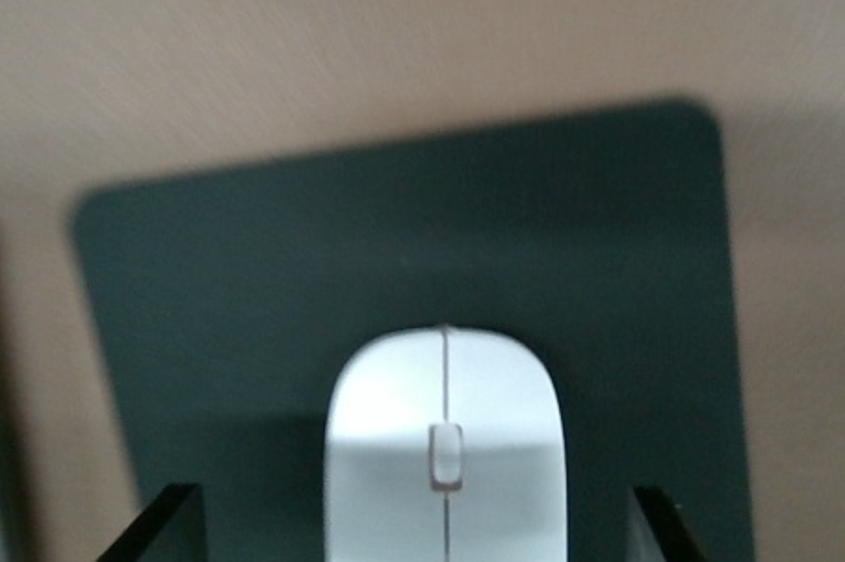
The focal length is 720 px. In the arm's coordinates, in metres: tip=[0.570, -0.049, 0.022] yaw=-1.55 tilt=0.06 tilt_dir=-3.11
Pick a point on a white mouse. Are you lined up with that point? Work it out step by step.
White mouse: pixel (444, 488)
Going straight down, the gripper lands at: (417, 514)
Gap right in the image: about 0.006 m
Gap up in the image: about 0.006 m
Image right, in the arm's axes = (cos(yaw), sin(yaw)) = (cos(-1.55), sin(-1.55)) = (0.021, -1.000)
Image up, in the arm's axes = (-sin(yaw), cos(yaw)) = (1.000, 0.021)
Move = gap right * image right + gap up * image up = 0.006 * (0.021, -1.000) + 0.006 * (1.000, 0.021) = (0.006, -0.006) m
Target = tip + move = (0.570, -0.049) + (0.006, -0.006) = (0.576, -0.055) m
Length of the move = sqrt(0.006^2 + (-0.006)^2) = 0.008 m
Lined up (within 0.02 m)? 0.008 < 0.02, so yes
